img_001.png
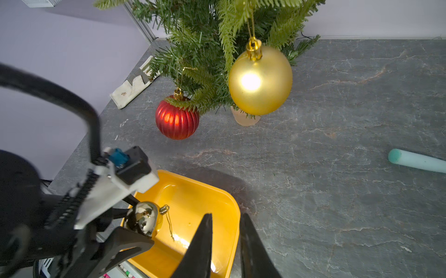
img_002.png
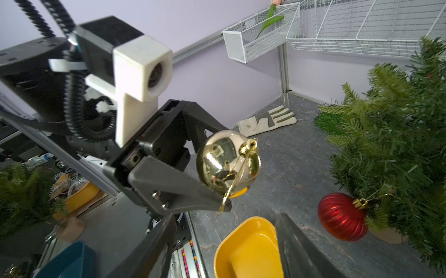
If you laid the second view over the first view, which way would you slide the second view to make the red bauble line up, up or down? up
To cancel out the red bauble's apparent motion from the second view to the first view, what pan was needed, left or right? left
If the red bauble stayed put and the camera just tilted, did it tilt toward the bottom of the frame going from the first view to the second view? no
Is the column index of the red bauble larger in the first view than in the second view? no
